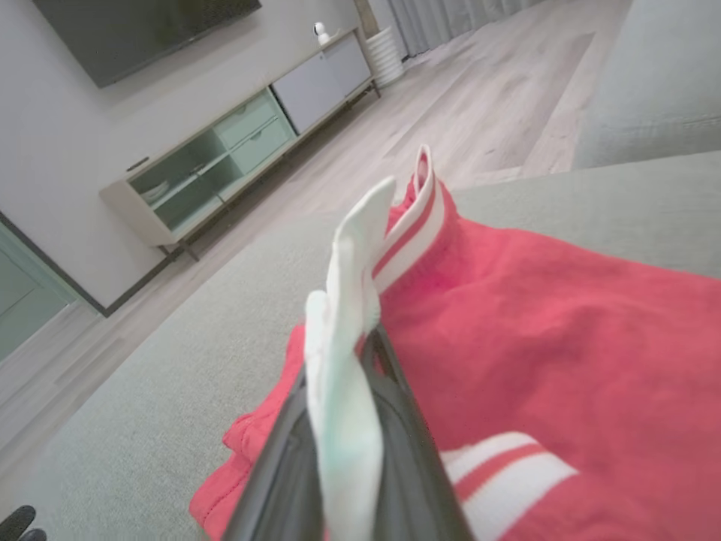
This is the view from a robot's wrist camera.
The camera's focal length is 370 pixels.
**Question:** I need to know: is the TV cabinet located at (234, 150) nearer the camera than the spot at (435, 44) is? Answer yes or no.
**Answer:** yes

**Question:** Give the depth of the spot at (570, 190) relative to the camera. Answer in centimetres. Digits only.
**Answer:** 27.7

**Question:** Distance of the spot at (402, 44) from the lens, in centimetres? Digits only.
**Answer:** 362.1

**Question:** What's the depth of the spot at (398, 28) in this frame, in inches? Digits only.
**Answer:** 139.7

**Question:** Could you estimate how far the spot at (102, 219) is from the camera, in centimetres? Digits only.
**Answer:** 181.1

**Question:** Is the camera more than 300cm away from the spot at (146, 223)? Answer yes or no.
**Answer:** no

